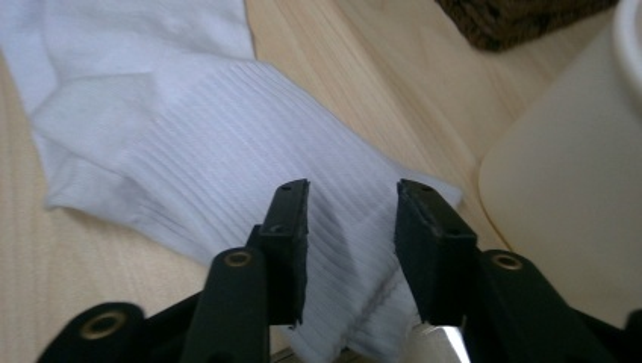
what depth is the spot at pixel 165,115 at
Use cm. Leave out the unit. 12.5
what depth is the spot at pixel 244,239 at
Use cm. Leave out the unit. 9.4
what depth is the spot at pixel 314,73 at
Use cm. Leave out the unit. 15.3
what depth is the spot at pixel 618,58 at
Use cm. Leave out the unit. 6.3
